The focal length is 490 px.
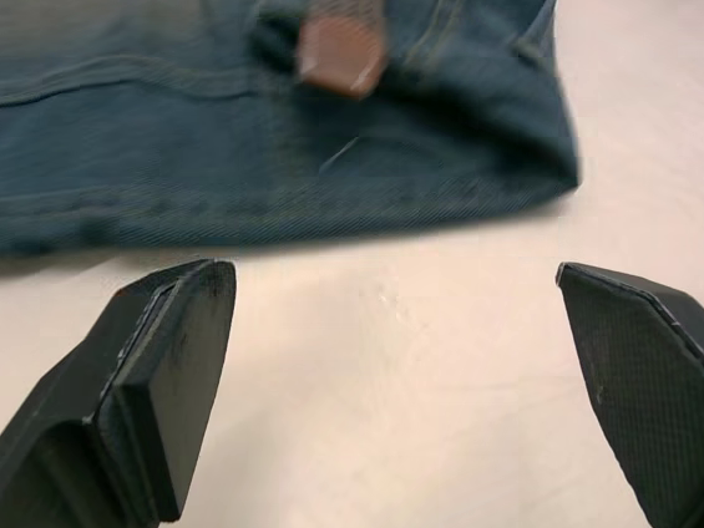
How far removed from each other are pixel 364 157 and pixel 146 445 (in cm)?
14.5

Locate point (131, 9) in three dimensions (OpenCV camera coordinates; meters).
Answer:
(-0.110, -0.127, 0.247)

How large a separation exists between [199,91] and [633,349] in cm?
19.5

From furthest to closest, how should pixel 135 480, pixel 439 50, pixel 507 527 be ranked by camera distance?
pixel 439 50 > pixel 507 527 > pixel 135 480

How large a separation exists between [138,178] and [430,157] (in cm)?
11.1

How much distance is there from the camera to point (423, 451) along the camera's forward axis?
141mm

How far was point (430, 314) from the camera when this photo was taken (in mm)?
164

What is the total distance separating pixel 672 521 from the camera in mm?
65

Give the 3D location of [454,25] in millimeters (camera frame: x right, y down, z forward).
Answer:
(42, -98, 203)

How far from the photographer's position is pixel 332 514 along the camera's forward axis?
13.2 centimetres

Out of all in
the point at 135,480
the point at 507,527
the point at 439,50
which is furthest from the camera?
the point at 439,50

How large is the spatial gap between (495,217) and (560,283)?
8.8 centimetres

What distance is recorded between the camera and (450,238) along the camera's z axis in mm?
181

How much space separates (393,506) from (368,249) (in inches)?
3.33

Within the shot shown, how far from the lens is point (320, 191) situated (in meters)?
0.181

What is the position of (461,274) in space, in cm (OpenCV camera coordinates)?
(3.9, 0.4, 17.2)

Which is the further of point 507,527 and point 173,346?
point 507,527

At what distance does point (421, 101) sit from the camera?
19.7 cm

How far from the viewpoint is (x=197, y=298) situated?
7.7cm

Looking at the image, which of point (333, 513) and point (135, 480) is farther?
point (333, 513)

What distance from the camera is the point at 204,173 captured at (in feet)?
0.606

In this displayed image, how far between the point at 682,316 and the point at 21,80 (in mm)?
264

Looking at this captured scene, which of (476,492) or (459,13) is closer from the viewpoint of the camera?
(476,492)
